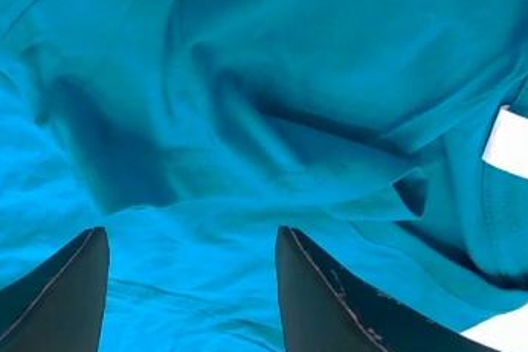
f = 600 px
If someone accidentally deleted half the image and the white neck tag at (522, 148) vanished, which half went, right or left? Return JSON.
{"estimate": "right"}
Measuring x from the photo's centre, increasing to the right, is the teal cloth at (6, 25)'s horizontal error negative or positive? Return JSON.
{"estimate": "negative"}
